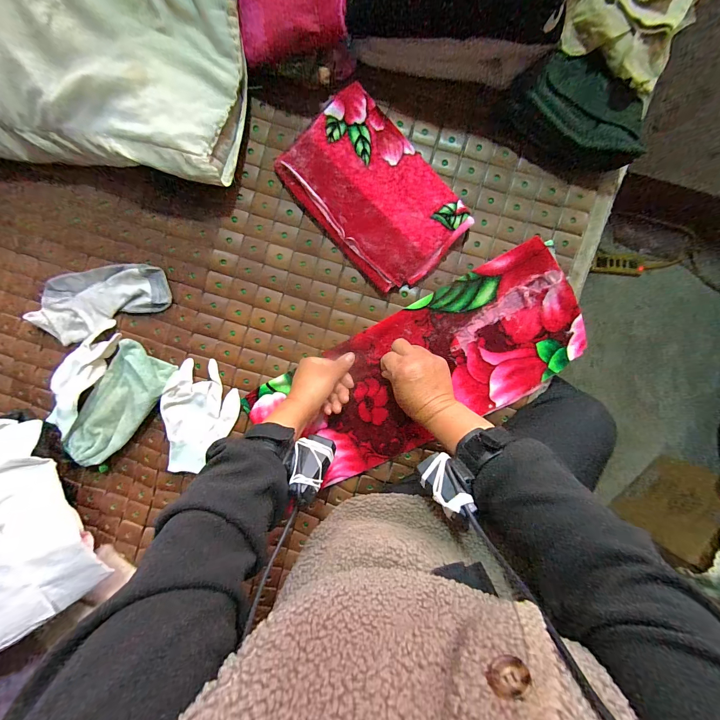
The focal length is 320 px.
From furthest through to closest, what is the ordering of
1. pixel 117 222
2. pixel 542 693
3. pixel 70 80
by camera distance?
pixel 117 222, pixel 70 80, pixel 542 693

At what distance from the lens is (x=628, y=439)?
1.134 m

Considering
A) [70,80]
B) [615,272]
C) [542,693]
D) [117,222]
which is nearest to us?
[542,693]

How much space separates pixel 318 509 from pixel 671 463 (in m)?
1.184

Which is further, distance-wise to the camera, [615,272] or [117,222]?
[615,272]

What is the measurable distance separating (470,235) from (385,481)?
14.51 inches

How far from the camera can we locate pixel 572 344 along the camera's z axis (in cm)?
43.8

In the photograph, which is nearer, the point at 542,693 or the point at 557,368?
the point at 542,693

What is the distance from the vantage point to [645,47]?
0.347 metres

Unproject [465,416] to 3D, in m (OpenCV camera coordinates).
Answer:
(0.122, 0.066, 0.365)

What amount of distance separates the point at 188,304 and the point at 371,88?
0.397 meters

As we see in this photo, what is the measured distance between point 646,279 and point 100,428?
1.485 metres

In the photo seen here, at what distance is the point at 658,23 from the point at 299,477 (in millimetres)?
598

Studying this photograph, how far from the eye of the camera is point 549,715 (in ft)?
0.479

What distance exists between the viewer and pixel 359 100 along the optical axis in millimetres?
408

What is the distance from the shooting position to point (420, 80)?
1.396 feet

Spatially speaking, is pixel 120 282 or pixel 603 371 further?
pixel 603 371

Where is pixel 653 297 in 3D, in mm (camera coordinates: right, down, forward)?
(965, -205, 1043)

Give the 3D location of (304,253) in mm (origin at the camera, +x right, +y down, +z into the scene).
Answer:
(-79, -152, 455)

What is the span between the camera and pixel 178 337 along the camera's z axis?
1.522 ft

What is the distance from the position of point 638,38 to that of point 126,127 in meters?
0.579

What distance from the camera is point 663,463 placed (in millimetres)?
1031

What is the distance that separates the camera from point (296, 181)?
425 millimetres
